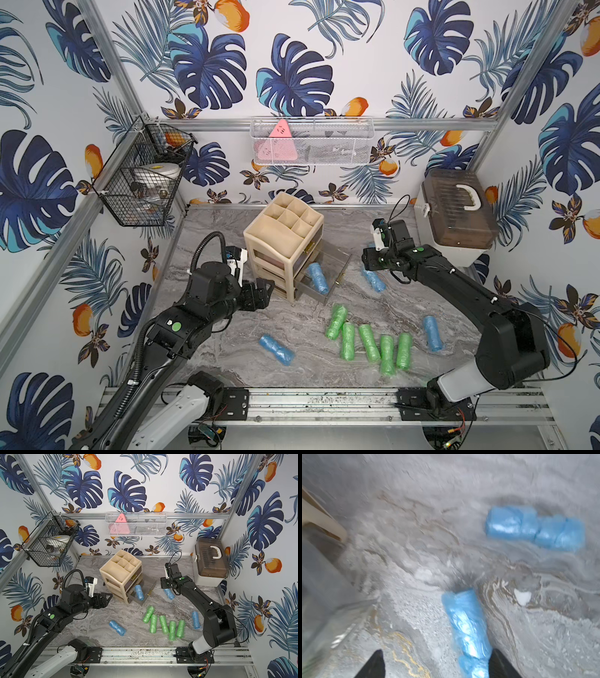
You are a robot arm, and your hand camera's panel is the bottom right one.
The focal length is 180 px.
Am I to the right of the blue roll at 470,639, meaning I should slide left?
no

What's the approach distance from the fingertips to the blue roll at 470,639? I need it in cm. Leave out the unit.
7.6

